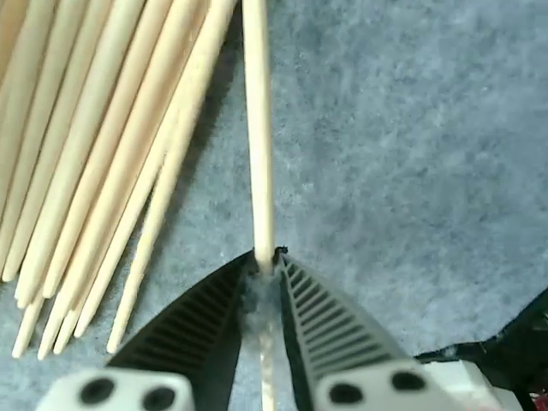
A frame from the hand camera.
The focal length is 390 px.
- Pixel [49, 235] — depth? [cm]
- 15.1 centimeters.
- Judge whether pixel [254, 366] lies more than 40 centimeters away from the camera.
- Nope.
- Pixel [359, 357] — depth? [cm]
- 8.3 centimeters.
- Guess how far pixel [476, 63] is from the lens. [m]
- 0.117 meters.
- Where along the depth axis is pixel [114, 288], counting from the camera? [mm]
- 172 millimeters.
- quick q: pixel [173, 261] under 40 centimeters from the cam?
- Yep.
